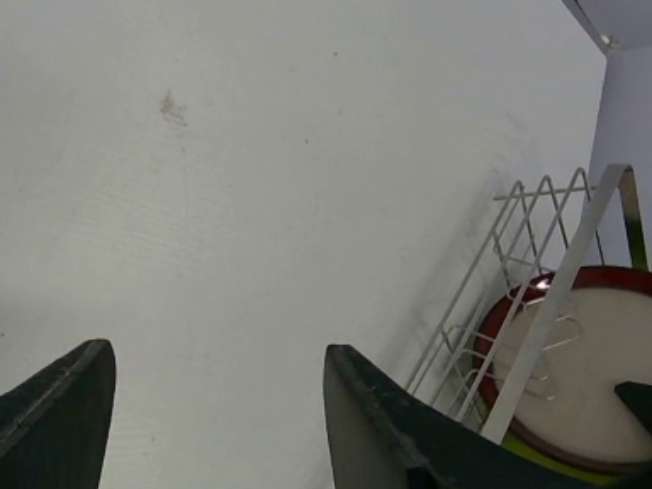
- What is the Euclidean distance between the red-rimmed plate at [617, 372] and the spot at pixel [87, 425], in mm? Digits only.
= 524
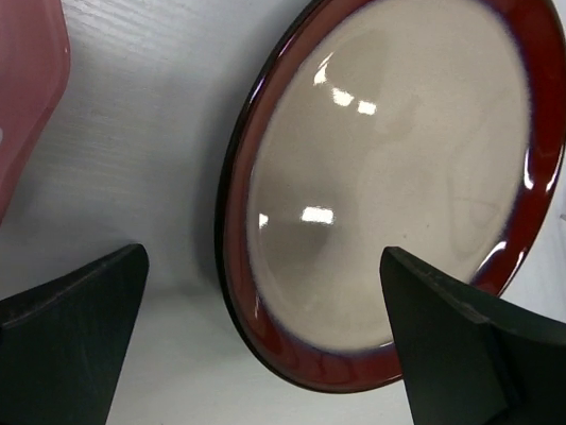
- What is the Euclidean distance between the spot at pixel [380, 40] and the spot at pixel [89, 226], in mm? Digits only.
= 133
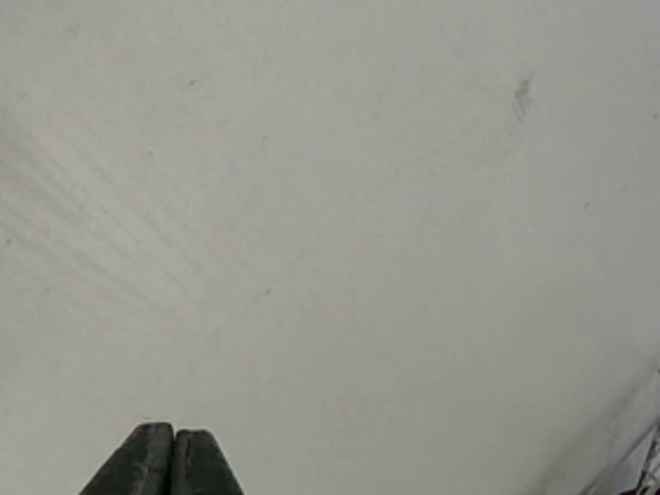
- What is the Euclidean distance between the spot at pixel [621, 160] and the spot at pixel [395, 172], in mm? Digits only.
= 191
